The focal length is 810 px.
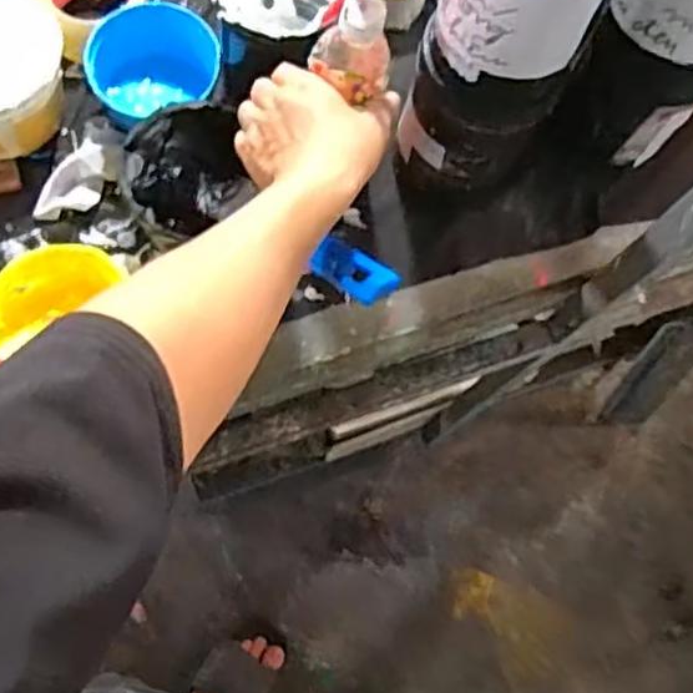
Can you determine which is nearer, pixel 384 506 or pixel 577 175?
pixel 577 175

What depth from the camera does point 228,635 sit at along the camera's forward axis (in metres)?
1.405

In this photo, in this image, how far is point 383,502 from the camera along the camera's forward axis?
1.518m

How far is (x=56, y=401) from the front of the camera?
0.945 feet

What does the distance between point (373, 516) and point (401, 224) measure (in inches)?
34.50

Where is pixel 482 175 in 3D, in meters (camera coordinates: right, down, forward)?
(0.115, -0.146, 0.686)

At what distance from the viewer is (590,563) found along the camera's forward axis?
1.453 m

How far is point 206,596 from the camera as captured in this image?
1408 millimetres

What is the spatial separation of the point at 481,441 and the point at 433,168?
943 mm

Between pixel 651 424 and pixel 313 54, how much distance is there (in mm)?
1278

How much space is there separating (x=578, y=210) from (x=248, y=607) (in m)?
0.952

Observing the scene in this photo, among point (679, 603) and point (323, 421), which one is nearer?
point (323, 421)

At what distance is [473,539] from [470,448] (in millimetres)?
164

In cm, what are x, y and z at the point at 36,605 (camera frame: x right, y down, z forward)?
(-8.9, 7.3, 23.2)

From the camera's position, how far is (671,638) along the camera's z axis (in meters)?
1.545

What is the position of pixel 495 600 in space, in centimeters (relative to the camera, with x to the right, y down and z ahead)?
(26.1, 44.6, 147.5)

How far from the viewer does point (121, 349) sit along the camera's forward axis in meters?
0.319

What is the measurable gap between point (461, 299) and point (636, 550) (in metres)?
0.901

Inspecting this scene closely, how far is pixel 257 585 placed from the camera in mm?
1434

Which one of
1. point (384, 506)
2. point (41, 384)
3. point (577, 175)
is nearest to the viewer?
point (41, 384)

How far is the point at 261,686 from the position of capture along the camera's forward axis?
1380 mm

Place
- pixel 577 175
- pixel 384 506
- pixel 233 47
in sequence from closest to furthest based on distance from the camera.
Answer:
pixel 233 47 < pixel 577 175 < pixel 384 506

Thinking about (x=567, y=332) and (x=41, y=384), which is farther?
(x=567, y=332)
